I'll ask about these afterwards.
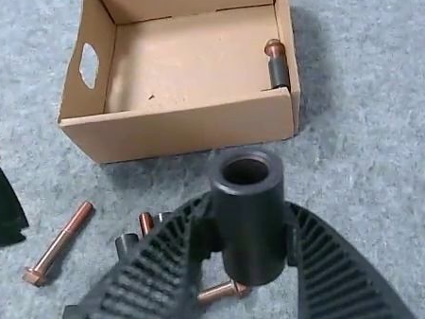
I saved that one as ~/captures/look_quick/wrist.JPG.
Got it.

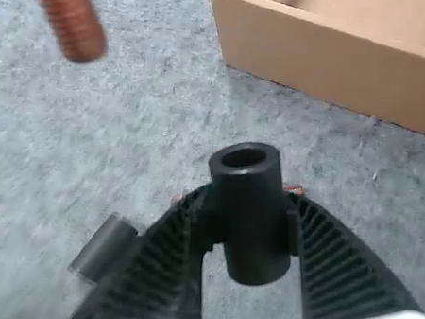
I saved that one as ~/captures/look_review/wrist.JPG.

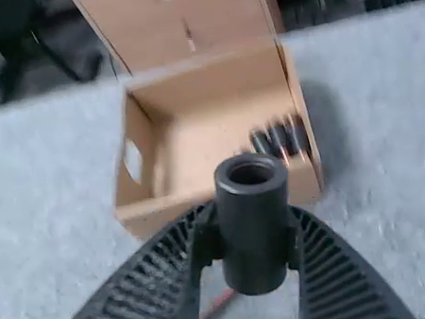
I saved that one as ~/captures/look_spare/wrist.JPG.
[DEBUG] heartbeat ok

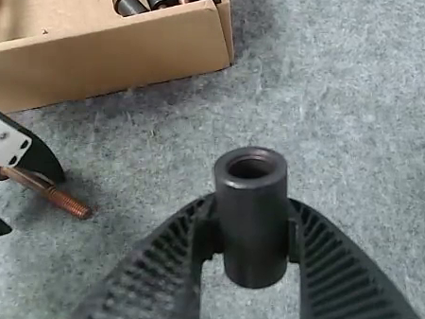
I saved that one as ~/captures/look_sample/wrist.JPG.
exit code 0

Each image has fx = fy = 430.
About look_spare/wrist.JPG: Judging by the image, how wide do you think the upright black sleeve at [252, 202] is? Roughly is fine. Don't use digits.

Two centimetres.

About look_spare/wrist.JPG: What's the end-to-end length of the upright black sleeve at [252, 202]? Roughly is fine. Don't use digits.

Four centimetres.

